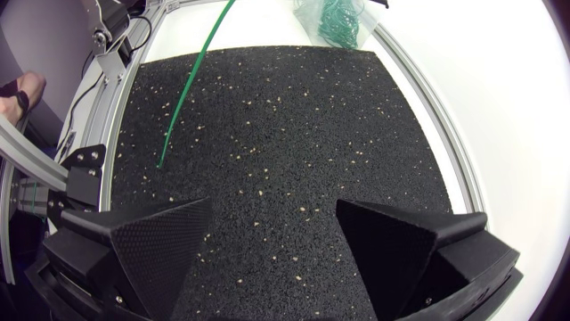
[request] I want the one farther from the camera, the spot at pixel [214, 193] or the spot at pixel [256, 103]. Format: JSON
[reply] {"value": "spot at pixel [256, 103]"}
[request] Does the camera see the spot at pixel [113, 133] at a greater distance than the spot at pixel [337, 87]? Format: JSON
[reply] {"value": false}
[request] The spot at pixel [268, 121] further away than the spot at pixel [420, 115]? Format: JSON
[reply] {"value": false}
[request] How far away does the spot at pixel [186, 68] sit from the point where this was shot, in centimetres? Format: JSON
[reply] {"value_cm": 35.5}
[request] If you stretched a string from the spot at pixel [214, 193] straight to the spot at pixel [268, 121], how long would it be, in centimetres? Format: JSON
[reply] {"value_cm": 13.7}
